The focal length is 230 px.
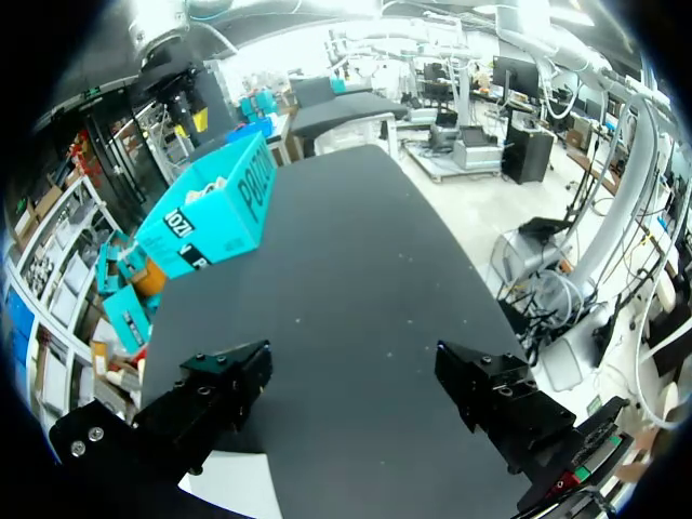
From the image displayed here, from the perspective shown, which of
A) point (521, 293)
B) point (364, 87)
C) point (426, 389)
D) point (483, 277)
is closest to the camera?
point (426, 389)

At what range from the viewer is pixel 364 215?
46.0 cm

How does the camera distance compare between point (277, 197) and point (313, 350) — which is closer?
point (313, 350)

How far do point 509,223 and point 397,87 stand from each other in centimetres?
369.1

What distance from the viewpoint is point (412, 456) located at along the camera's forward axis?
18.4cm

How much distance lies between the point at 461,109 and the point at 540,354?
203.4cm

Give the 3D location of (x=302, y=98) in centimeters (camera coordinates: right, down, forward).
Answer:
(-46.9, -156.8, 169.7)

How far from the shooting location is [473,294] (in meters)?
0.304

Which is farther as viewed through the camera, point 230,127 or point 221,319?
point 230,127

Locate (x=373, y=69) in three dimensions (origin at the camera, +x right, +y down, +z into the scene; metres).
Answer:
(0.408, -3.732, 3.153)

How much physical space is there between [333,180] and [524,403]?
61.1cm

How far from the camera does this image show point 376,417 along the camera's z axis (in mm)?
224

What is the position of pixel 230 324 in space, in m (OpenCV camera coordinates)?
(-0.206, 0.101, 0.341)

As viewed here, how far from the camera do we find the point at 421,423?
0.689ft

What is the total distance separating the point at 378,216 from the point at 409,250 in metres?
0.109

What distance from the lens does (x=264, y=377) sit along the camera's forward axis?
0.312 ft

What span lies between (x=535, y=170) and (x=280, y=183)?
226.2 cm

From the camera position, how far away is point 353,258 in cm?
38.9

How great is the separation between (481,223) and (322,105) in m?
1.586

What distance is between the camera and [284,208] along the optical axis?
1.754 feet

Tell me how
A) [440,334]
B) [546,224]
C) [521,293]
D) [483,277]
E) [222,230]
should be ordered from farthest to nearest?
1. [483,277]
2. [521,293]
3. [546,224]
4. [222,230]
5. [440,334]

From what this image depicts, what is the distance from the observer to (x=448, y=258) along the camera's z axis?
35.4 centimetres

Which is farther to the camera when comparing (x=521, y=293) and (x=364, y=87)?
(x=364, y=87)
